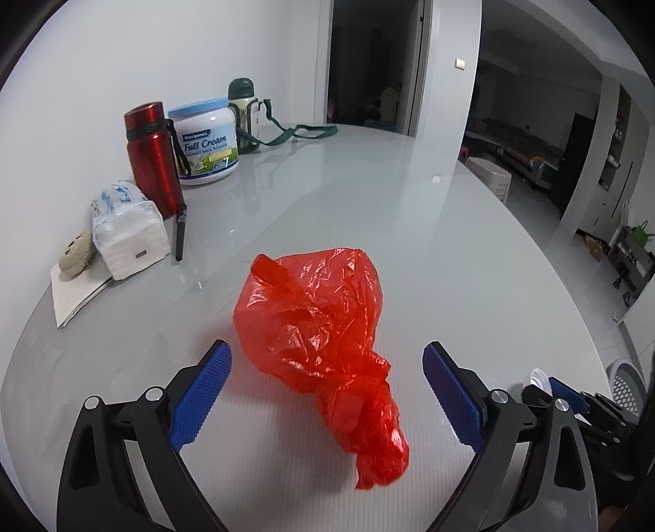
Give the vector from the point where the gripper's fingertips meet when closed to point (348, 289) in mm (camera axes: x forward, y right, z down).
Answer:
(27, 13, -25)

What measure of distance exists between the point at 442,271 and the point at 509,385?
0.155 meters

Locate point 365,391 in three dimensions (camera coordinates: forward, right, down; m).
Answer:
(0.129, 0.021, 0.066)

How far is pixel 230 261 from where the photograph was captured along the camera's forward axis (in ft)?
0.889

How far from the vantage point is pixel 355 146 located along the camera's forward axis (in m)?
0.638

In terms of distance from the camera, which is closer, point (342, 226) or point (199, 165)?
point (342, 226)

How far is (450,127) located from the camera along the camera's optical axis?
65.70 inches

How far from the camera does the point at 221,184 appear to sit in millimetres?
423

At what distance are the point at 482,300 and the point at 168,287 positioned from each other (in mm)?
353

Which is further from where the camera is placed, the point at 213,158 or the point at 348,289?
the point at 213,158

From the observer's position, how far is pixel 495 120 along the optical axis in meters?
4.448

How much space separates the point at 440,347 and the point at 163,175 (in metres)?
0.406

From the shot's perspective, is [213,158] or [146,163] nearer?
[146,163]

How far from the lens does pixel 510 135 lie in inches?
150.11

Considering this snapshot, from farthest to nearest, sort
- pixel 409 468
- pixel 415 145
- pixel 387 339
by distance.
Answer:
1. pixel 415 145
2. pixel 387 339
3. pixel 409 468

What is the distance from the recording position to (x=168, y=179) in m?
0.312

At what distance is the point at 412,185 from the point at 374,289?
0.375 m

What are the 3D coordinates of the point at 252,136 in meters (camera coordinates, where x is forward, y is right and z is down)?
(0.534, -0.185, -0.341)

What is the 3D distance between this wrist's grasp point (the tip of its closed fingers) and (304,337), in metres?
0.015

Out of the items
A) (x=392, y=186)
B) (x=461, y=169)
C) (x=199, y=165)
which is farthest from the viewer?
(x=461, y=169)

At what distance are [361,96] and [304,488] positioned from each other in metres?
5.012

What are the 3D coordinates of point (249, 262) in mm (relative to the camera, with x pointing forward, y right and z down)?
(271, -88, -13)

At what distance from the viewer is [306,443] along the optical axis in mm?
144

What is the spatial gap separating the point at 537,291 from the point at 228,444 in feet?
1.322

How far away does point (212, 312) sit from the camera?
21.9 cm

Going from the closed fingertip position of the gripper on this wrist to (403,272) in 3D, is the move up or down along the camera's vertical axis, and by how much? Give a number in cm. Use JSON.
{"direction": "up", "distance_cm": 3.7}

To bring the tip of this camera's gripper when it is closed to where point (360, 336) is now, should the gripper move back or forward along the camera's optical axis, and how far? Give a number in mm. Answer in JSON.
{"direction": "forward", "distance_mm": 21}
